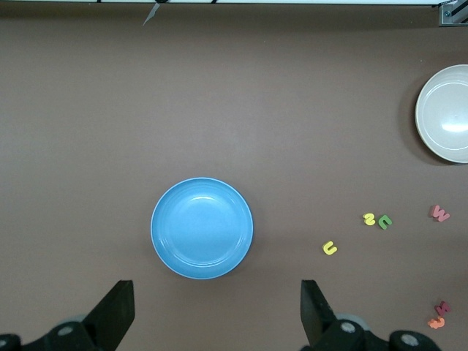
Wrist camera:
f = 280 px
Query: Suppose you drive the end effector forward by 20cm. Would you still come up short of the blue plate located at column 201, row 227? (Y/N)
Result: Y.
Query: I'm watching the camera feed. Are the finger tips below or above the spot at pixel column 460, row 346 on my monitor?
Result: In the photo, the finger tips are above the spot at pixel column 460, row 346.
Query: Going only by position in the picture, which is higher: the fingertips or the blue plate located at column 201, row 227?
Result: In the picture, the blue plate located at column 201, row 227 appears higher than the fingertips.
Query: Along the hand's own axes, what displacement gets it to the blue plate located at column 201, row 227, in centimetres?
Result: In the end effector's own frame, reaching the blue plate located at column 201, row 227 takes a move of 6.0cm left, 7.0cm down and 39.5cm forward.
